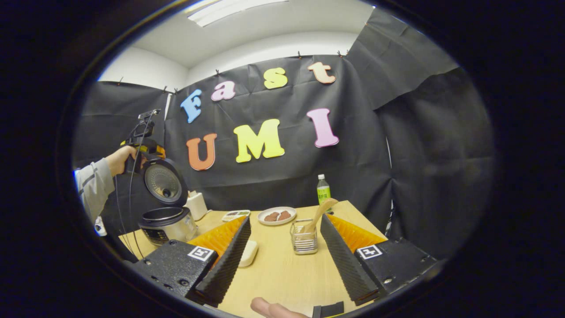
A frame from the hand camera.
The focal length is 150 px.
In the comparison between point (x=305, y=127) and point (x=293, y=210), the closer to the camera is point (x=293, y=210).
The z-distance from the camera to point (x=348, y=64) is 84.5 cm.
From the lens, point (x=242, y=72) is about 98.1 cm away.
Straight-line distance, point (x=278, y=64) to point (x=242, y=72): 33.2 cm.
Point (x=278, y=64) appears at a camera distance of 95.5 cm.
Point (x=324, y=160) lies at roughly 89.3 cm from the camera.
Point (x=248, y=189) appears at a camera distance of 94.7 cm.
